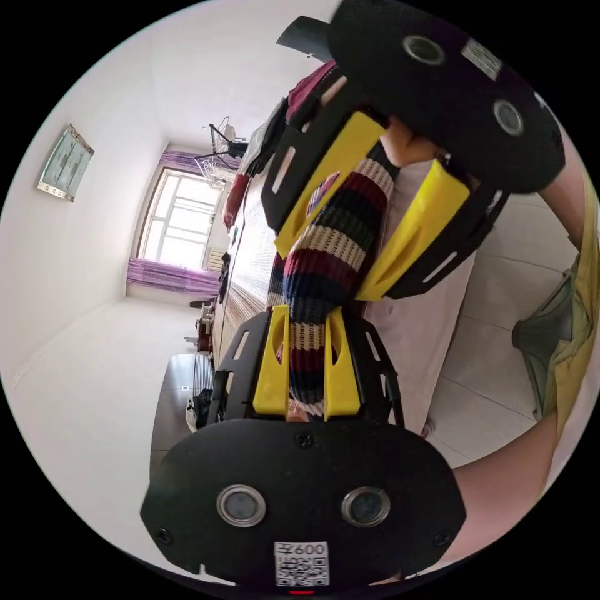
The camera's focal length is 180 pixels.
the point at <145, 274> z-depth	329.2 cm
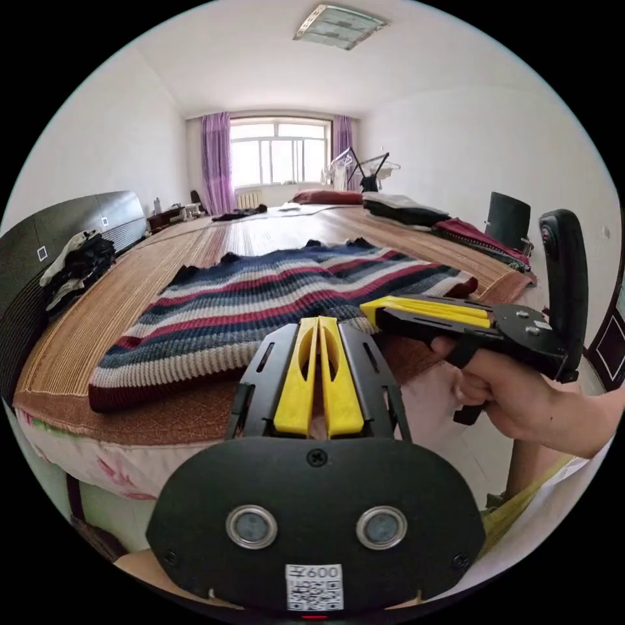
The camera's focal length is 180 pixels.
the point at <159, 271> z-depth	53.6 cm
